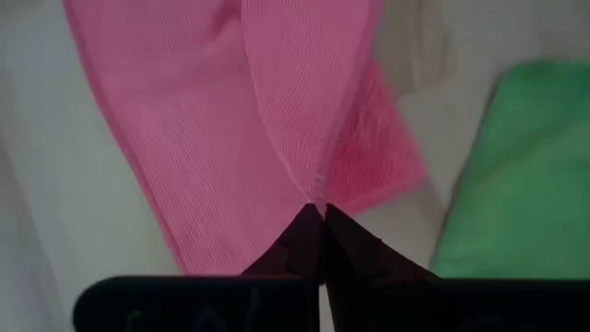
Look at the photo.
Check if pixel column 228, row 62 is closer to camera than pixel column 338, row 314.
nope
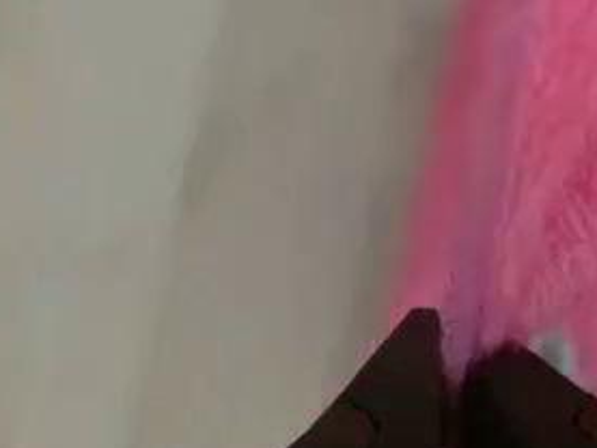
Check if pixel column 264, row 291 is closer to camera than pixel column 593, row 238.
nope
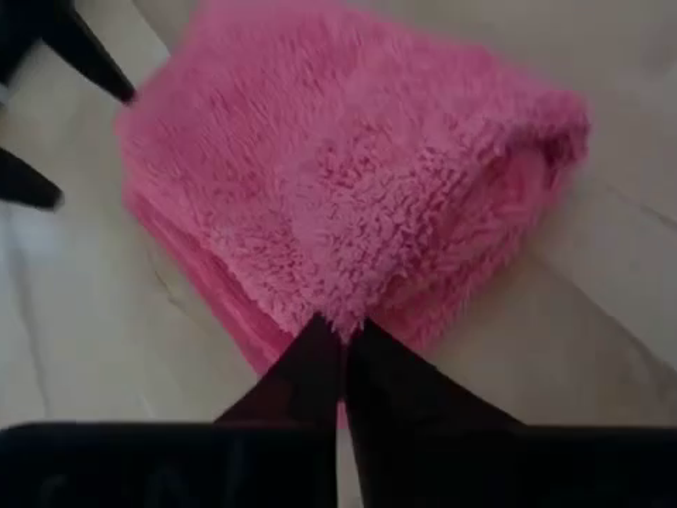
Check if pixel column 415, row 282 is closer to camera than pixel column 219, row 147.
yep
